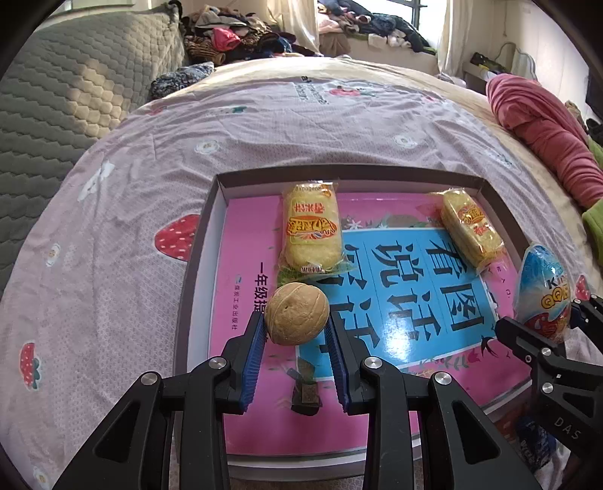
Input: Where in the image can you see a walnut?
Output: (x=297, y=314)
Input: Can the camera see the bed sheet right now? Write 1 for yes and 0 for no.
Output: 1
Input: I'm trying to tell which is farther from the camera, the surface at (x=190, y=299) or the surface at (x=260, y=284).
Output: Probably the surface at (x=260, y=284).
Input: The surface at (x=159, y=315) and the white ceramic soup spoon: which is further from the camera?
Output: I can't answer that: there isn't a white ceramic soup spoon in the photo.
